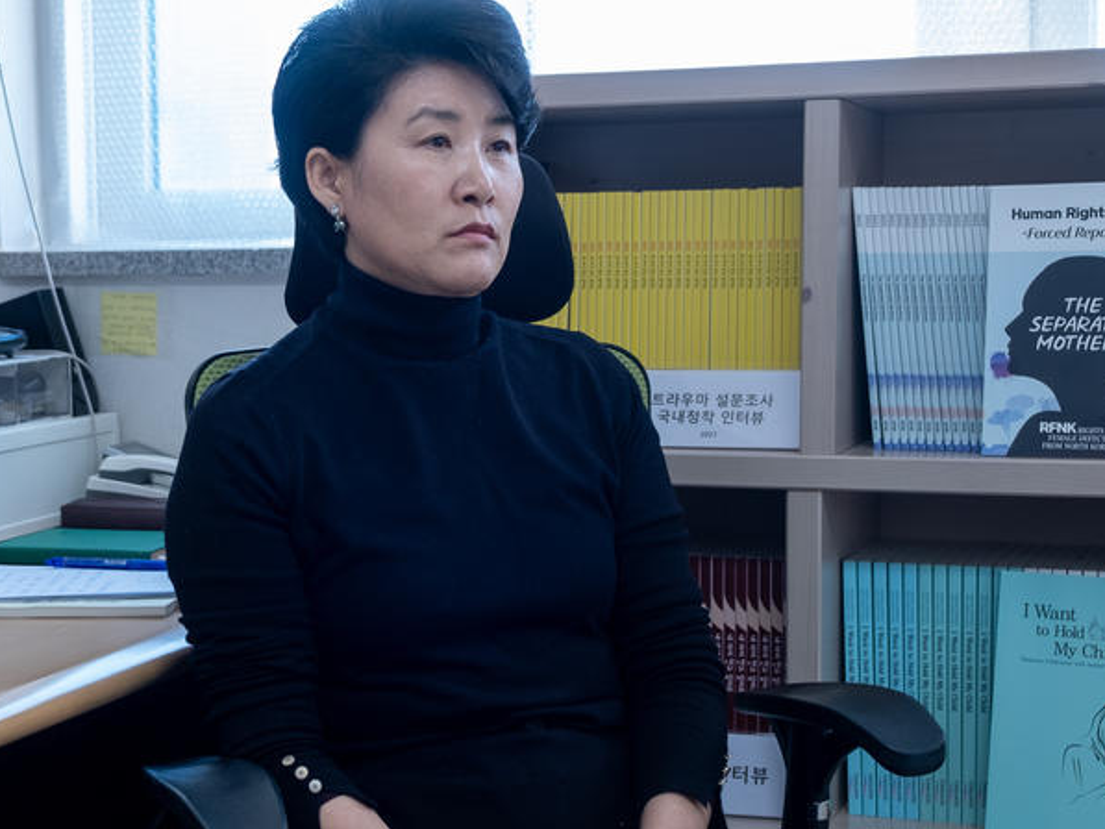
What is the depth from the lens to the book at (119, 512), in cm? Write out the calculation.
Edges: (61, 510), (165, 514)
Physical size across the line of sight ≈ 13.8 cm
Size in the image = √((165 − 61)² + (514 − 510)²) = 104 px
Focal length ≈ 1550 px
Distance = focal length × physical size / size in the image = 1550 × 13.8 / 104 = 205.7 cm
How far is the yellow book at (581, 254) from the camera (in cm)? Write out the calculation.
Edges: (574, 193), (576, 331)
Physical size across the line of sight ≈ 16.9 cm
Size in the image = √((576 − 574)² + (331 − 193)²) = 138 px
Distance = focal length × physical size / size in the image = 1550 × 16.9 / 138 = 189.8 cm
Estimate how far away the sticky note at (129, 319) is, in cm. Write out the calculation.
Edges: (129, 290), (129, 356)
Physical size across the line of sight ≈ 10.3 cm
Size in the image = 356 − 290 = 66 px
Distance = focal length × physical size / size in the image = 1550 × 10.3 / 66 = 241.9 cm
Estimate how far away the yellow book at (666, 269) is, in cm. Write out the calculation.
Edges: (669, 191), (669, 368)
Physical size across the line of sight ≈ 21.2 cm
Size in the image = 368 − 191 = 177 px
Distance = focal length × physical size / size in the image = 1550 × 21.2 / 177 = 185.6 cm
